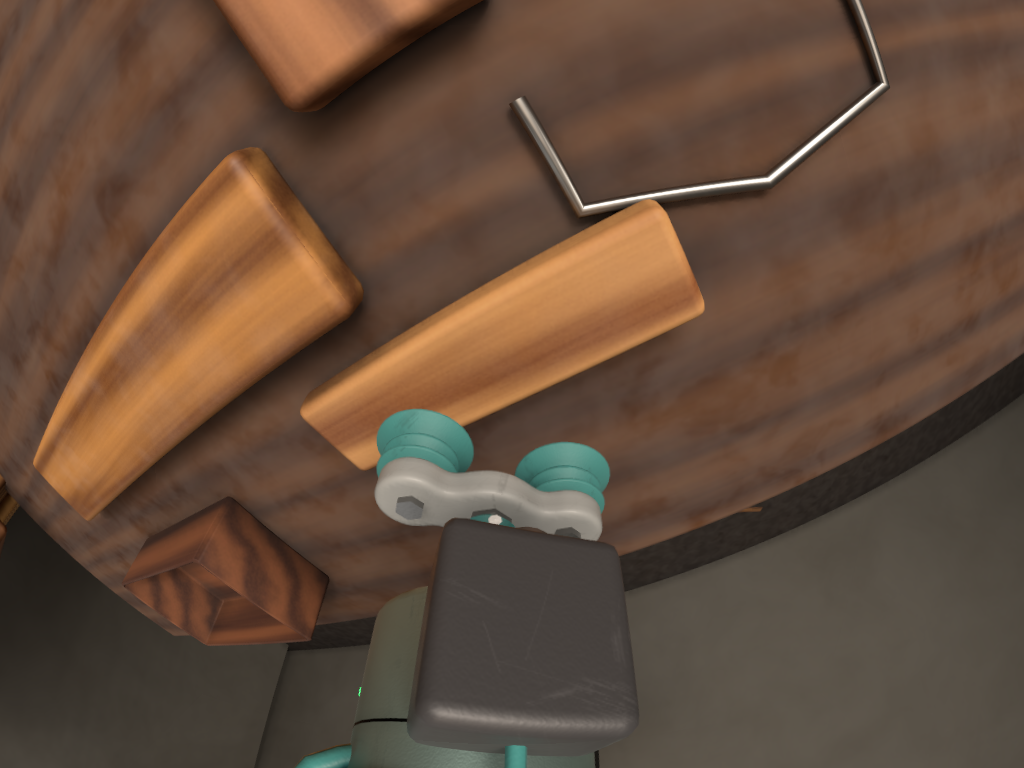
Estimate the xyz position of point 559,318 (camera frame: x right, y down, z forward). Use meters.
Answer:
(0.021, -0.029, 0.202)

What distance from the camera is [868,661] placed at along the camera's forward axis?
1.005 meters

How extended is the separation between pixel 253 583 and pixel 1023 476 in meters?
2.349

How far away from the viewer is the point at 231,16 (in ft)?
0.396

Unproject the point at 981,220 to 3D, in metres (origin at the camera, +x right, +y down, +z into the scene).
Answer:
(0.306, -0.106, 0.172)

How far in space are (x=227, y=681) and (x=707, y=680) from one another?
252.8cm

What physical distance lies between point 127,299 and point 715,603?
190.8 centimetres

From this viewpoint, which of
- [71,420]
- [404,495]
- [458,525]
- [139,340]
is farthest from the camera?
[71,420]

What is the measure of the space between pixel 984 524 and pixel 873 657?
0.683 meters

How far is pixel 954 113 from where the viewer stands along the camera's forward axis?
14.0 cm

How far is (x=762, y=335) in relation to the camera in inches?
9.14

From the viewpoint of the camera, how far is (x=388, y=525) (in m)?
0.335

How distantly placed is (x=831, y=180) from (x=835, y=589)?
172.9 cm

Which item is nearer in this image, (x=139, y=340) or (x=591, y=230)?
(x=591, y=230)

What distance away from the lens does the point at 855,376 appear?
244 millimetres

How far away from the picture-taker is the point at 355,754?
2.47 inches

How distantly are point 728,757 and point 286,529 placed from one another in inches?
62.80

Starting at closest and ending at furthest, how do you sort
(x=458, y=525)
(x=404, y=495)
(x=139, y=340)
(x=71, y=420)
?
(x=458, y=525)
(x=404, y=495)
(x=139, y=340)
(x=71, y=420)

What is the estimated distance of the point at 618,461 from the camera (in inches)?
11.34

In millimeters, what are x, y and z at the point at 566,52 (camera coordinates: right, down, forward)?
(23, -141, 159)

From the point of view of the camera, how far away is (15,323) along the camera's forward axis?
0.773 ft

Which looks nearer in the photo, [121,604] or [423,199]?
[423,199]

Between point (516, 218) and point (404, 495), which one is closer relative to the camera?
point (404, 495)
